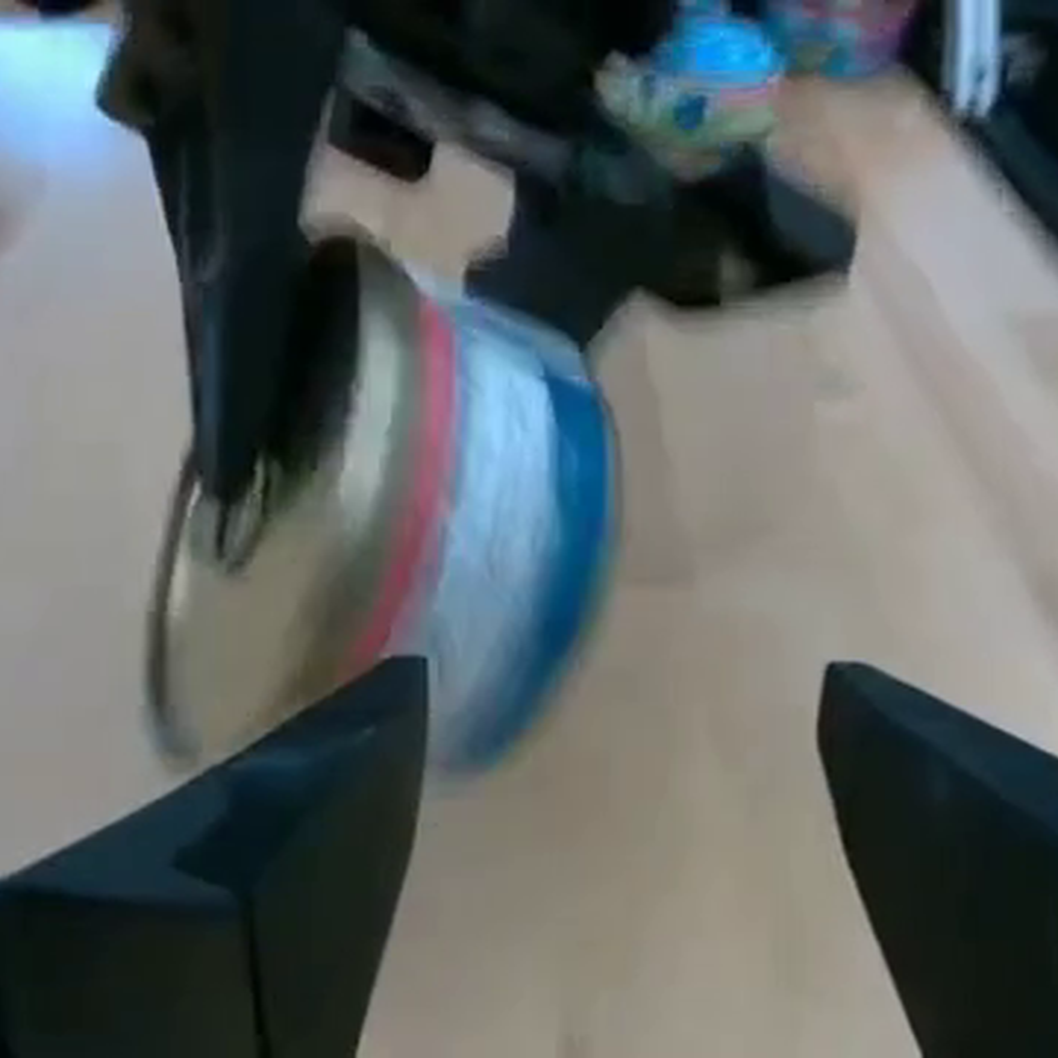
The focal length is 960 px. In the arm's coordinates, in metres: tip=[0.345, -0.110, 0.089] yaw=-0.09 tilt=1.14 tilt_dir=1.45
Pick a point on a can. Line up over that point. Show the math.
Can: pixel (430, 504)
Where the gripper would land: (549, 1016)
Error right in the picture ≈ -0.026 m
Error up in the picture ≈ 0.034 m
Picture right, in the arm's axes = (cos(yaw), sin(yaw)) = (cos(-0.09), sin(-0.09)) = (0.996, -0.090)
Picture up, in the arm's axes = (-sin(yaw), cos(yaw)) = (0.090, 0.996)
Move = error right × picture right + error up × picture up = -0.026 × (0.996, -0.090) + 0.034 × (0.090, 0.996) = (-0.023, 0.036) m
Target = tip + move = (0.345, -0.110) + (-0.023, 0.036) = (0.322, -0.074) m
Distance to move = √((-0.023)² + 0.036²) = 0.043 m
Lined up before the move (within 0.02 m)? 0.043 ≥ 0.02, so no
